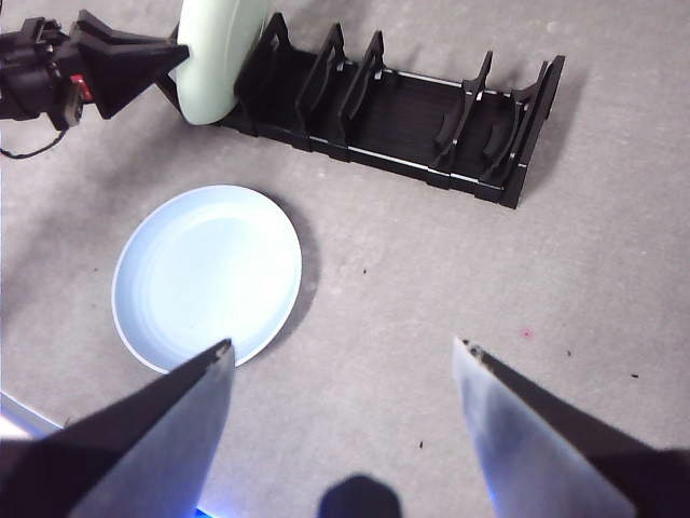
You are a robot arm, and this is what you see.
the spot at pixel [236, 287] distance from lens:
19.7 inches.
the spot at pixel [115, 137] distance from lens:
23.5 inches.
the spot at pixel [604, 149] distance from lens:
18.8 inches.
